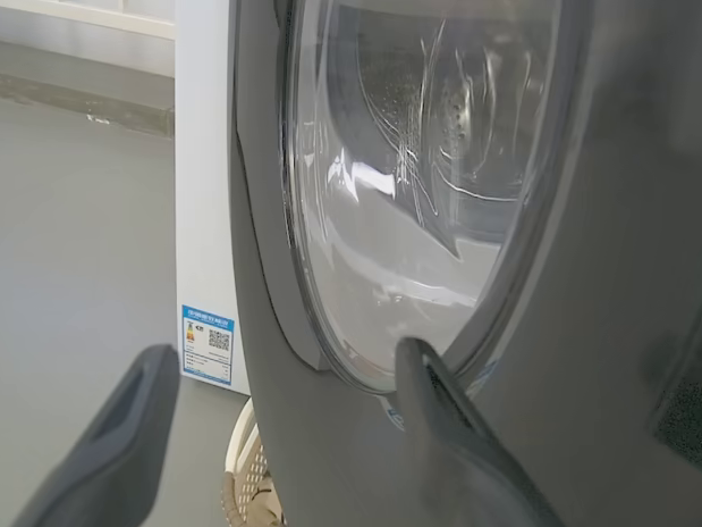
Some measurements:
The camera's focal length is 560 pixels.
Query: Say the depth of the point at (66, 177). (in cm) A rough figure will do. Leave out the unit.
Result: 105
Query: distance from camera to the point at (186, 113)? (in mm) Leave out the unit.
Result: 486
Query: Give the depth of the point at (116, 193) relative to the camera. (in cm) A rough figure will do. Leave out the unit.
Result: 103
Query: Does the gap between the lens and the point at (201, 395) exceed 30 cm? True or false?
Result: True.
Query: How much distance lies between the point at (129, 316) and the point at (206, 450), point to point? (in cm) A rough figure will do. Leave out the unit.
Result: 25
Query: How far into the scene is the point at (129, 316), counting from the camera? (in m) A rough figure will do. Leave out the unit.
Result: 0.76
